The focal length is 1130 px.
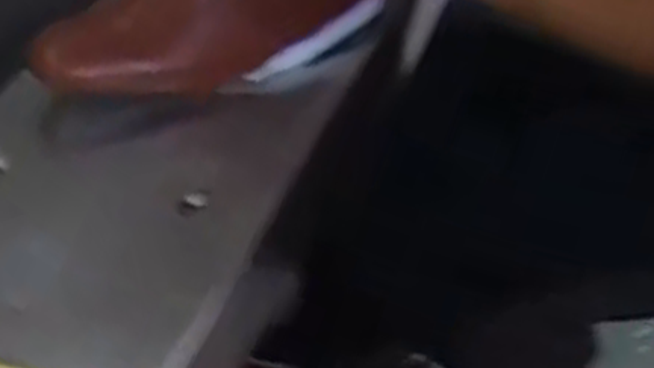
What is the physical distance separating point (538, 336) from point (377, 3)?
1.156 ft

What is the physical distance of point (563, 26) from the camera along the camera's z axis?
0.894 meters

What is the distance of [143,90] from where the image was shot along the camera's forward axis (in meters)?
0.739

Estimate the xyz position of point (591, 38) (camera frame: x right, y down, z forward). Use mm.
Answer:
(203, -113, 908)

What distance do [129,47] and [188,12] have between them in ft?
0.151

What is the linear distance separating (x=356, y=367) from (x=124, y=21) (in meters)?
0.776

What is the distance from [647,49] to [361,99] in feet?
0.729

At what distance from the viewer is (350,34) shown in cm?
82.5

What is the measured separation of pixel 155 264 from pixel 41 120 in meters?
0.141

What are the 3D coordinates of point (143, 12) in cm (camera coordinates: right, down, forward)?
(-12.0, -11.2, 72.9)

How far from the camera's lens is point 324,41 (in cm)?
79.5

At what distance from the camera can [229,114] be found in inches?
29.77

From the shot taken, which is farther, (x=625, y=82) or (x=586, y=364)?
(x=586, y=364)

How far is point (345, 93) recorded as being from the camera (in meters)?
0.818

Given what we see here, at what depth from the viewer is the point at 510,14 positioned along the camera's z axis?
35.76 inches

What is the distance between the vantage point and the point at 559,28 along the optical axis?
2.936 feet

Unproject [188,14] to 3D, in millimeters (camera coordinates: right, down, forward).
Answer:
(-90, -111, 730)

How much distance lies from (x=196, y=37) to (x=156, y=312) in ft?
0.638

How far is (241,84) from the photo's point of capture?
0.757 metres
